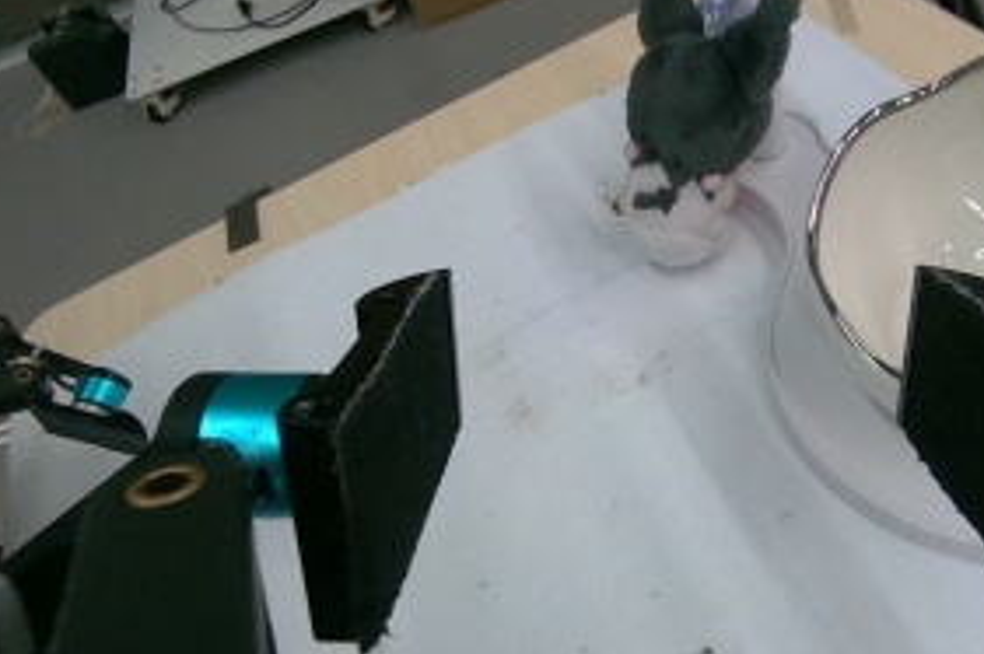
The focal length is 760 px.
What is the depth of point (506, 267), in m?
0.39
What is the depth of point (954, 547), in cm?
25.4
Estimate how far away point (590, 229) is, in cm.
39.3
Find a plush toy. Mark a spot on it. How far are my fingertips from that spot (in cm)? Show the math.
Where the fingertips would meet: at (660, 351), depth ~ 11.2 cm
Plush toy: at (702, 82), depth ~ 30.2 cm
Forward = object depth - fingertip depth = 30.2 - 11.2 = 19.0 cm
Right of the fingertips ~ 3.2 cm
Down from the fingertips ~ -9.3 cm
Total distance = sqrt(forward**2 + right**2 + down**2) = sqrt(19.0**2 + 3.2**2 + (-9.3)**2) = 21.4 cm
